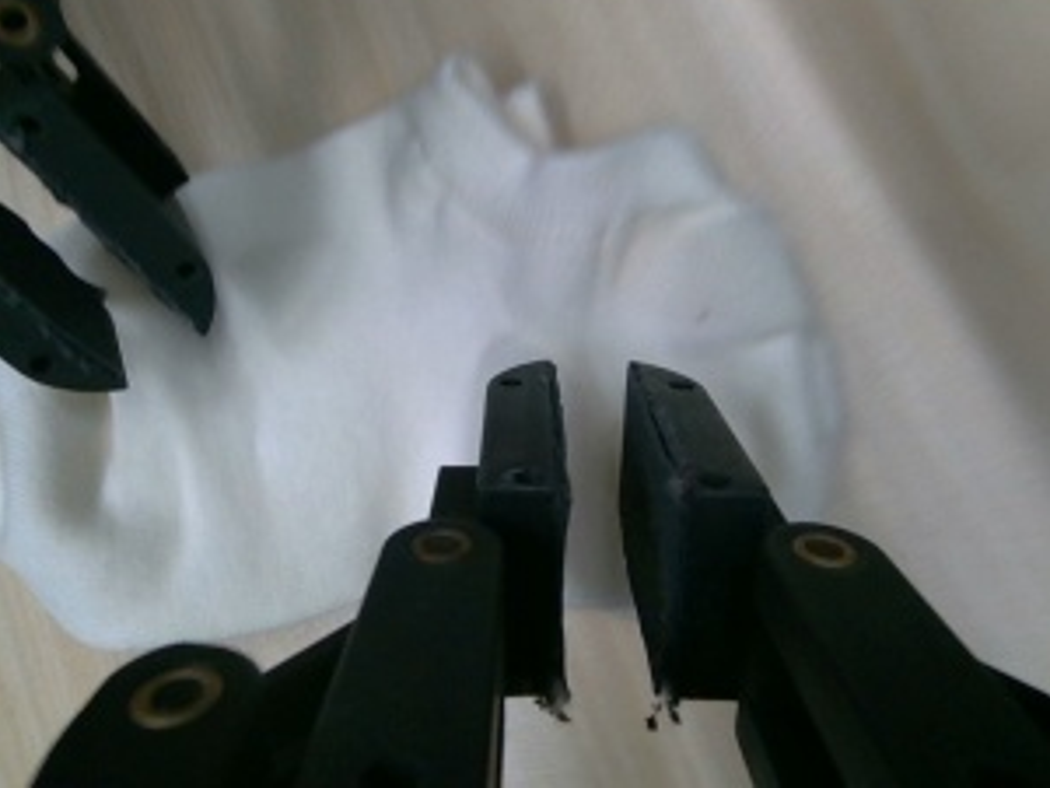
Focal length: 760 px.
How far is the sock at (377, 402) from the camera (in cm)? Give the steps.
True size ≈ 14.4 cm
Edges: (11, 562), (775, 229)
Size in pixels = √((775 − 11)² + (562 − 229)²) = 833 px
Depth = focal length × true size / size in pixels = 760 × 14.4 / 833 = 13.1 cm
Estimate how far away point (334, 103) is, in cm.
14.9
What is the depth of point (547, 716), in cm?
13.7
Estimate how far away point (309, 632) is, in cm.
12.8
